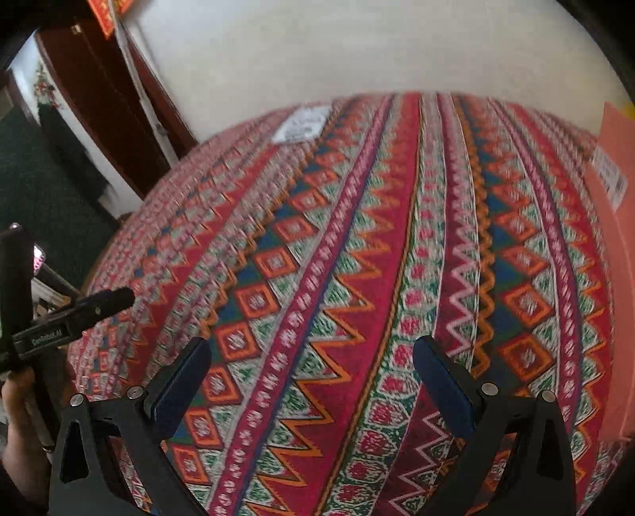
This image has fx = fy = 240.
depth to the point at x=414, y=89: 15.9 in
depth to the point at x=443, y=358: 3.4 in
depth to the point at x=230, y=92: 22.2 in
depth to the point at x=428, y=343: 3.8 in
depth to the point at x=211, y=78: 20.8 in
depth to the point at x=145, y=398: 2.4 in
